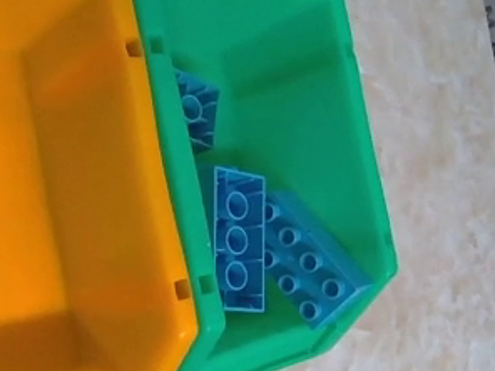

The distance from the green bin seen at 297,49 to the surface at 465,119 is 9.9 inches.
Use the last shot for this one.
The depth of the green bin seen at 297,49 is 13.1 inches.
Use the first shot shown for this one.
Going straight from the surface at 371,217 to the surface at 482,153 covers 10.6 inches.
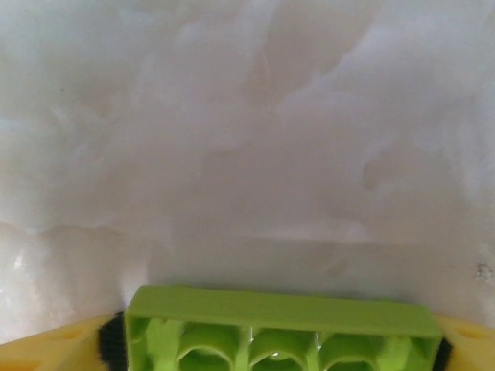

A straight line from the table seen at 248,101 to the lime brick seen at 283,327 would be 1.8 inches long.
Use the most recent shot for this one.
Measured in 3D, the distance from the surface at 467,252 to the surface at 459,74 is 1.5 inches.
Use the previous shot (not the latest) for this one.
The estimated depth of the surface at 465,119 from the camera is 21.2 inches.
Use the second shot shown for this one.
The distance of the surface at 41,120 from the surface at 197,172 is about 1.3 inches.
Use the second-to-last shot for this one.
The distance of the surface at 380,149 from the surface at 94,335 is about 10.2 inches.
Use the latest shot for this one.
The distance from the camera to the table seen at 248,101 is 2.9 inches.
